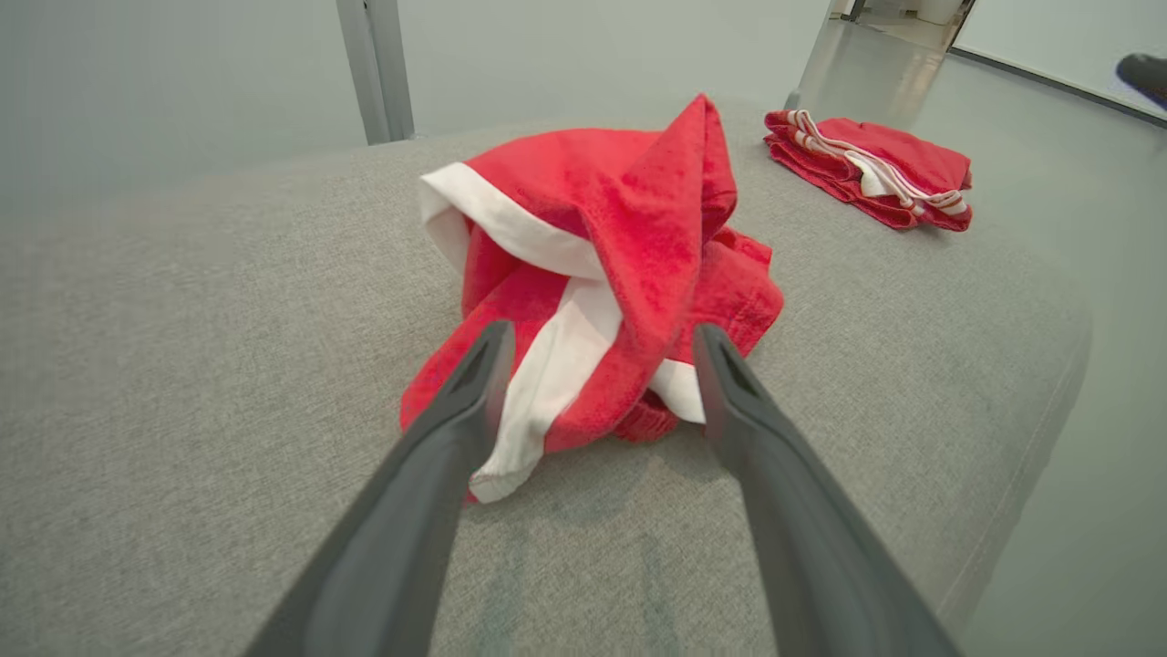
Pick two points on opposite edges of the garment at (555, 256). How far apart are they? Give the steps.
True span ≈ 12.4 cm
Edges: (512, 142), (624, 438)
Span in the image = √((624 - 512)² + (438 - 142)²) = 316 px
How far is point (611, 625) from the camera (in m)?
0.149
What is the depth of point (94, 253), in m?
0.237
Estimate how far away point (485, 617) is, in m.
0.144
